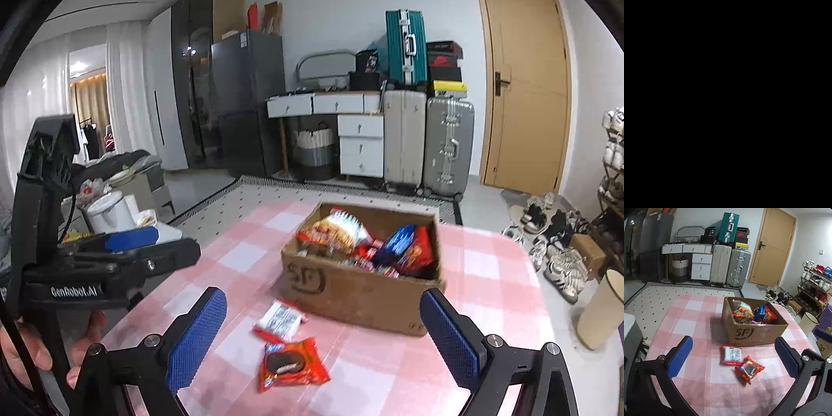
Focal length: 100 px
Seen from the camera, the red cookie packet at (749, 369) lies at a depth of 266 millimeters.
The pink checked tablecloth at (691, 320) is more remote from the camera than the brown cardboard box at (752, 334) by 115 millimeters.
Of the white-and-red packet at (731, 354) and the cream bin at (808, 322), the shallower in depth is the white-and-red packet.
The distance of the white-and-red packet at (731, 354) from the red cookie packet at (749, 369) is about 81 millimeters.
Looking at pixel (749, 358) and pixel (668, 240), the camera sits closer to pixel (749, 358).
The distance from the camera to pixel (657, 279) is 1795 millimeters.
From the lens, pixel (753, 277) is about 2684 millimeters away.
Looking through the camera, pixel (794, 357) is about 67 millimeters away.
